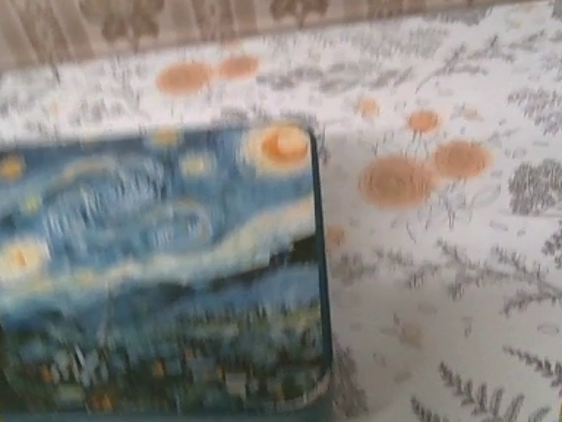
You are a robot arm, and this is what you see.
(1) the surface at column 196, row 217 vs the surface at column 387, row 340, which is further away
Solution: the surface at column 387, row 340
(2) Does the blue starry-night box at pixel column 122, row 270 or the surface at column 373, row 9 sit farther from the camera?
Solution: the surface at column 373, row 9
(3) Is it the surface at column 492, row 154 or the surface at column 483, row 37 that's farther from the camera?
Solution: the surface at column 483, row 37
